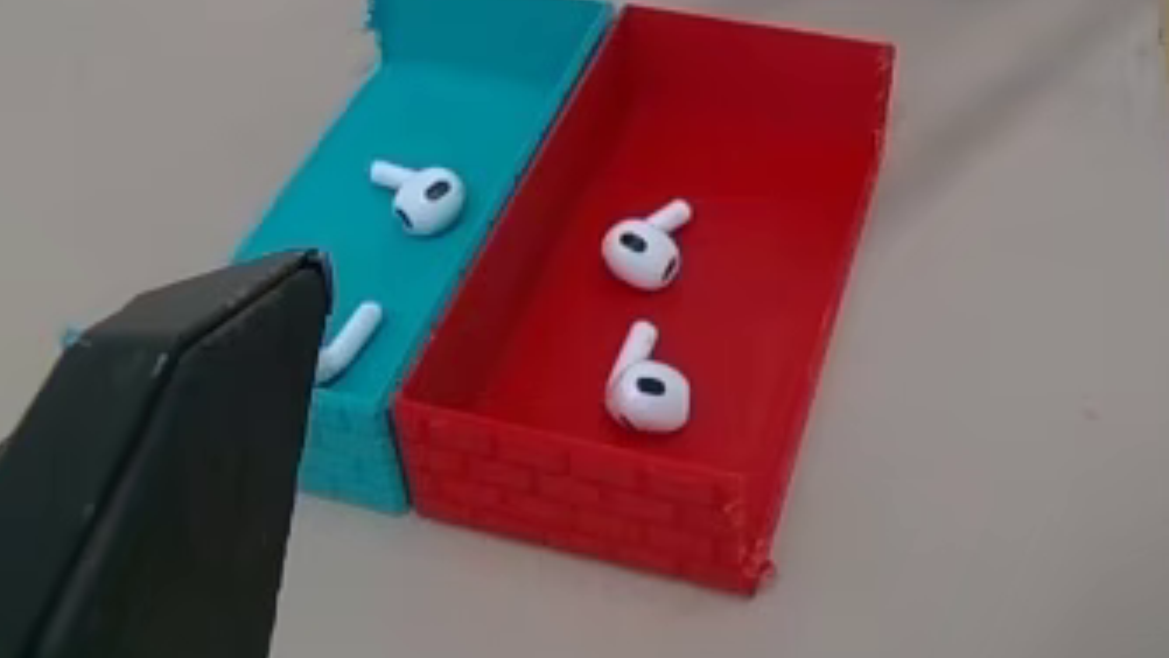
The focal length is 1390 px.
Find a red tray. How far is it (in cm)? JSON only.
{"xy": [761, 120], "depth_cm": 35.5}
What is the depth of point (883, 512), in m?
0.27
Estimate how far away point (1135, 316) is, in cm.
30.4
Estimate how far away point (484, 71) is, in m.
0.37
